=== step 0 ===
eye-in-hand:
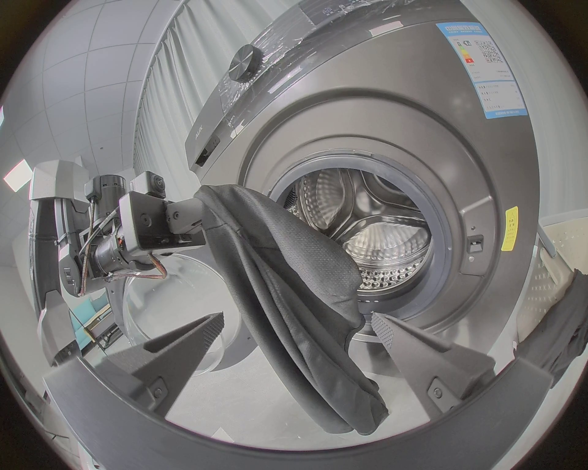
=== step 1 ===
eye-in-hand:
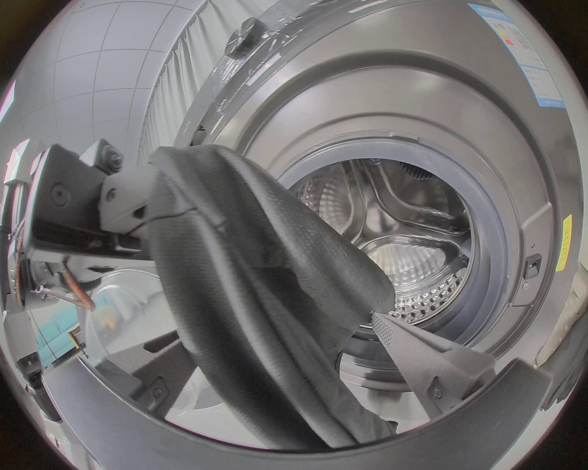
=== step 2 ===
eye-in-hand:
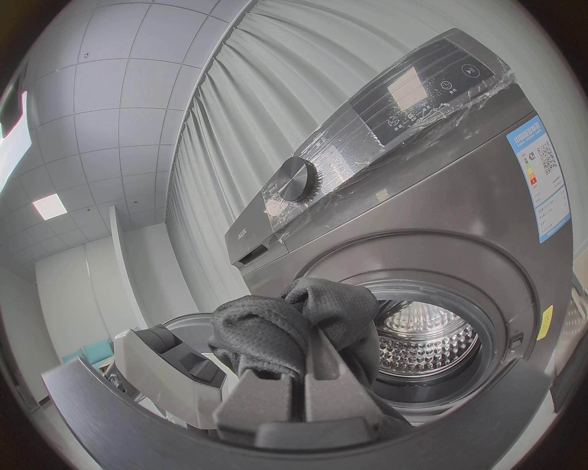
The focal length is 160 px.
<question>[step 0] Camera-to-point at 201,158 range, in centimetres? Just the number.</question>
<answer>31.3</answer>
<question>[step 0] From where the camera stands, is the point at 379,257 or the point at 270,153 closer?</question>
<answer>point at 270,153</answer>
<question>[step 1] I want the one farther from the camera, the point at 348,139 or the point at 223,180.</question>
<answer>point at 348,139</answer>
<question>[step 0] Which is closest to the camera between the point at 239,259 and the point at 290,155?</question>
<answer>point at 239,259</answer>
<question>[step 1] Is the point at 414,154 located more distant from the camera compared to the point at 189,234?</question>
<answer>Yep.</answer>
